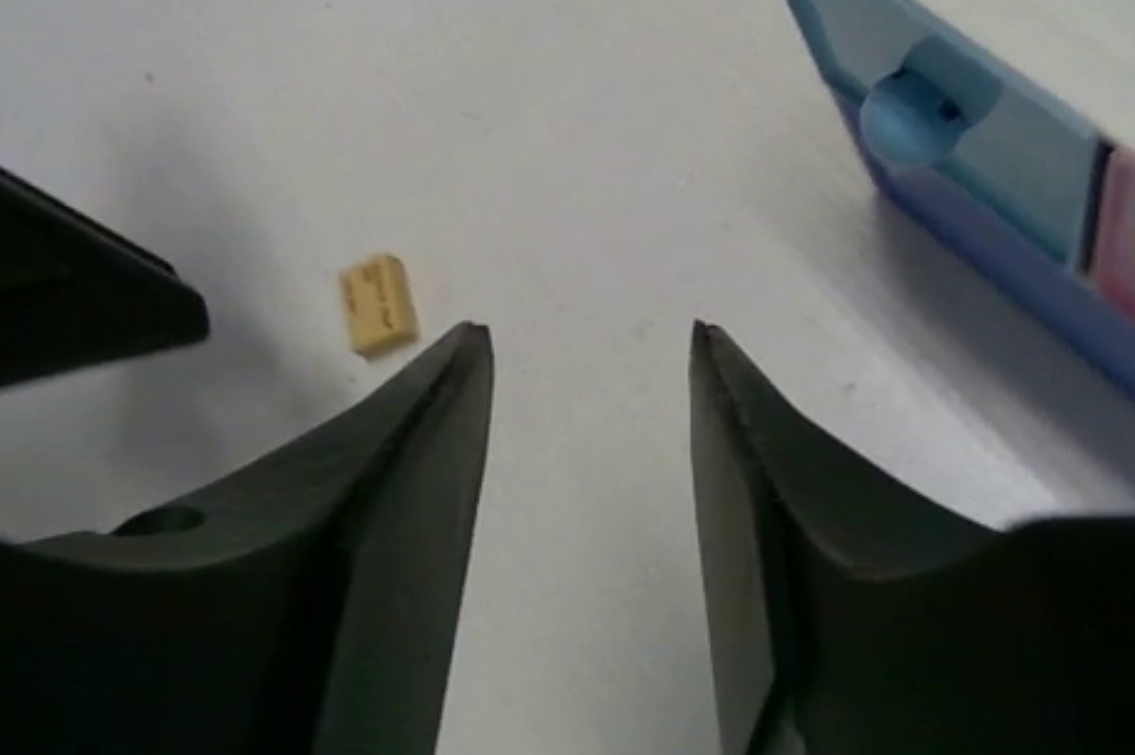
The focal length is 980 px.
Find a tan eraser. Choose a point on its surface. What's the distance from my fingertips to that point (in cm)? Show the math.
Where the fingertips would meet: at (590, 349), depth ≈ 14.9 cm
Tan eraser: at (378, 306), depth ≈ 34.9 cm
Ahead = object depth − fingertip depth = 34.9 − 14.9 = 20.0 cm
Right of the fingertips ≈ -8.4 cm
Down from the fingertips ≈ 0.7 cm
Straight-line distance = √(ahead² + right² + down²) = √(20.0² + (-8.4)² + 0.7²) = 21.7 cm
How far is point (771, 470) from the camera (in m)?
0.090
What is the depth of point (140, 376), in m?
0.397
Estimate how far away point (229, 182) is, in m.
0.412
